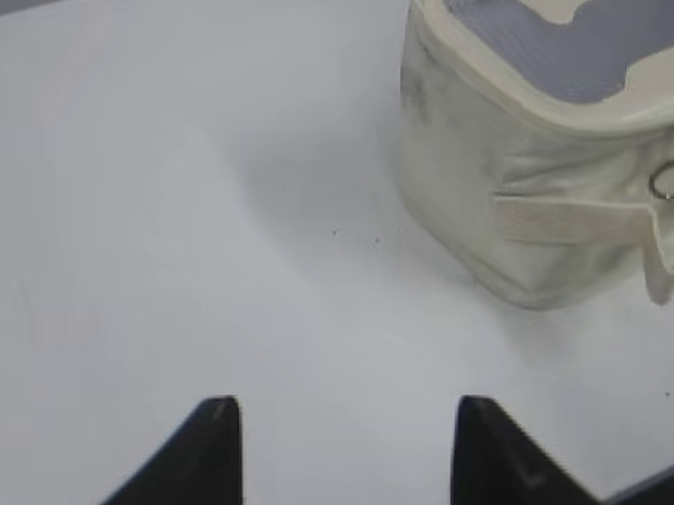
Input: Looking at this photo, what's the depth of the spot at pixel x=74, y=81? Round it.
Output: Approx. 23 inches
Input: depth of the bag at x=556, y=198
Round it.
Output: Approx. 15 inches
